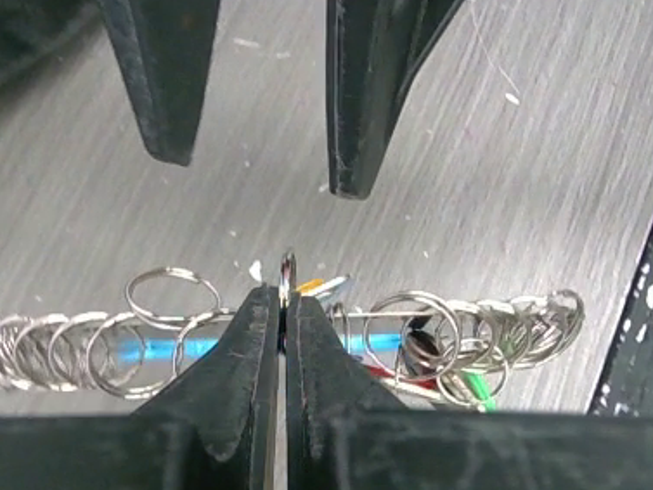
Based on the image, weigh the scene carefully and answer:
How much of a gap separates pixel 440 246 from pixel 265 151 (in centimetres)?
12.0

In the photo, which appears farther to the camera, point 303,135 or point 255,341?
point 303,135

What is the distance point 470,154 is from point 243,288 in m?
0.15

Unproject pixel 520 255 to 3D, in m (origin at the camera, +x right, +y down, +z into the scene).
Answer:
(0.108, 0.006, 0.385)

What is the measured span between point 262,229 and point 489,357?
24.7cm

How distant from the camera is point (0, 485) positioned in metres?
0.03

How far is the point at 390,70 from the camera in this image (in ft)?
0.42

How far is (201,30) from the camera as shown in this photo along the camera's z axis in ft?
0.49

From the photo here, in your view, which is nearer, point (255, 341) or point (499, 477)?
point (499, 477)

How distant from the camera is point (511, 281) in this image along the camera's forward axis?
1.249 feet

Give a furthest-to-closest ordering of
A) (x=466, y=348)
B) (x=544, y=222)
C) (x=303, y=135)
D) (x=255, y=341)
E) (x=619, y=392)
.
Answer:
(x=303, y=135) → (x=544, y=222) → (x=619, y=392) → (x=466, y=348) → (x=255, y=341)

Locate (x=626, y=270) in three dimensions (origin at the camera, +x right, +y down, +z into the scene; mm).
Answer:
(163, 14, 378)

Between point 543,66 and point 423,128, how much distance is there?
84mm

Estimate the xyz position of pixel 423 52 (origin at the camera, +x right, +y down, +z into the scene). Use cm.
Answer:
(2.0, -4.1, 14.3)

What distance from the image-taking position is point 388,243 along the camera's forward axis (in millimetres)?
391

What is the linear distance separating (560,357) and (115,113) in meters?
0.30

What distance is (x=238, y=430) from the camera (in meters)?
0.07

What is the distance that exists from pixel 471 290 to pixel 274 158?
0.14m

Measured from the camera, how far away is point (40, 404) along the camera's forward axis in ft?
1.23

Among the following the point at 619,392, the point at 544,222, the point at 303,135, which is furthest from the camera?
the point at 303,135

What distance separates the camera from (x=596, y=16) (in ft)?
1.40

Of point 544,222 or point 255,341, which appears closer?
point 255,341

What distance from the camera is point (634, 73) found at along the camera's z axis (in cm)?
41.3
